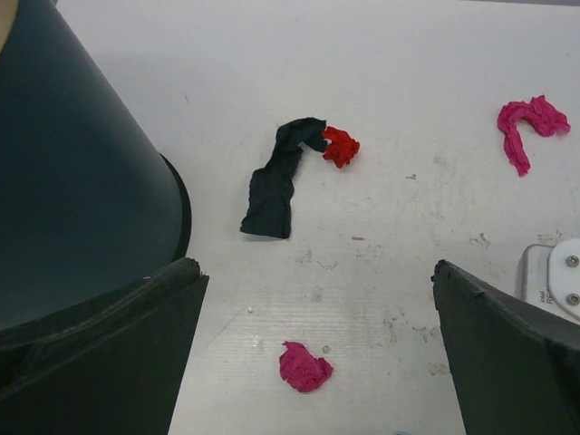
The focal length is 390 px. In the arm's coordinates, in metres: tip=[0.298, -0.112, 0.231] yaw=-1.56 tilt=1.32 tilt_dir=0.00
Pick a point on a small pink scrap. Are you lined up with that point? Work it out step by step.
Small pink scrap: pixel (306, 371)
Going straight down, the gripper lands at: (314, 344)
Offset right in the picture ≈ -0.006 m
Offset up in the picture ≈ -0.024 m
Picture right, in the arm's axes = (cos(yaw), sin(yaw)) = (cos(-1.56), sin(-1.56)) = (0.011, -1.000)
Picture up, in the arm's axes = (-sin(yaw), cos(yaw)) = (1.000, 0.011)
Move = offset right * picture right + offset up * picture up = -0.006 * (0.011, -1.000) + (-0.024) * (1.000, 0.011) = (-0.024, 0.006) m
Goal = tip + move = (0.298, -0.112) + (-0.024, 0.006) = (0.274, -0.106) m
Length of the move = sqrt((-0.024)^2 + 0.006^2) = 0.025 m
Lined up (within 0.02 m)? 0.025 >= 0.02, so no
